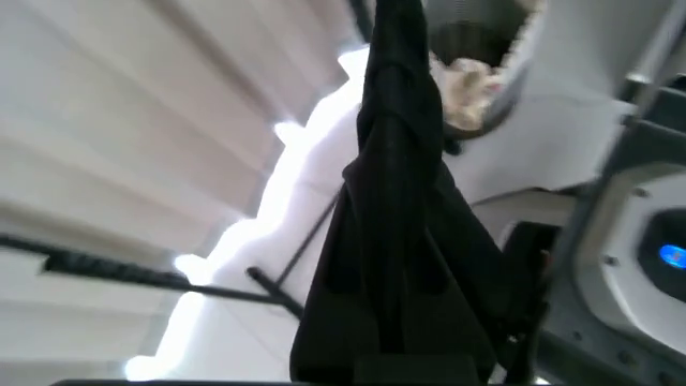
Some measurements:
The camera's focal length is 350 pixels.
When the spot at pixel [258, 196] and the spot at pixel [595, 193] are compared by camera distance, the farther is the spot at pixel [258, 196].
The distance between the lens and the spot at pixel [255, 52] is 103.9 cm.
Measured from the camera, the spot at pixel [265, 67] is 108.7 cm away.
